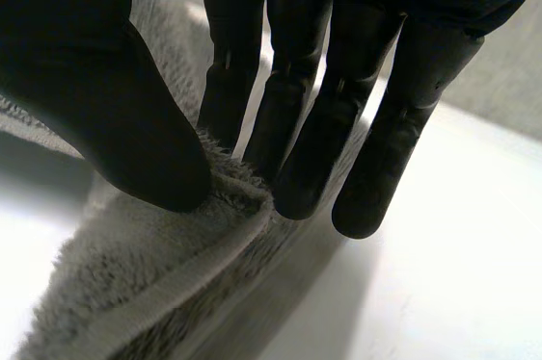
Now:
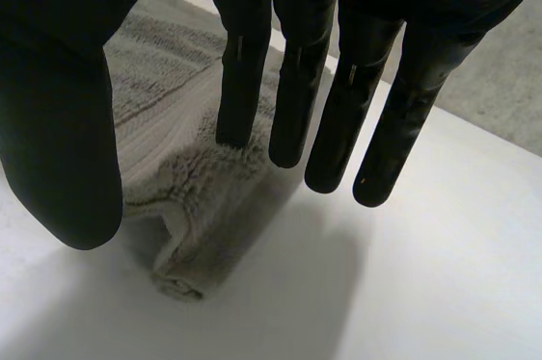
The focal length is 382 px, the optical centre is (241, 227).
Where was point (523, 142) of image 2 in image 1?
out of view
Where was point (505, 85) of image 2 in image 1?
out of view
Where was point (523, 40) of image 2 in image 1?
out of view
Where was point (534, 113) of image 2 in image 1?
out of view
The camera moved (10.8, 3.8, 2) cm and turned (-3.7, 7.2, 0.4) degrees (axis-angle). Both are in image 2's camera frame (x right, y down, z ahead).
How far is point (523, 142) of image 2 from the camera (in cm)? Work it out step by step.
Same point in image 1: out of view, so can't triangulate
Estimated depth ≈ 53.5 cm
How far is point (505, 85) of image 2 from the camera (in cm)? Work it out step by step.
Same point in image 1: out of view, so can't triangulate
Estimated depth ≈ 51.2 cm
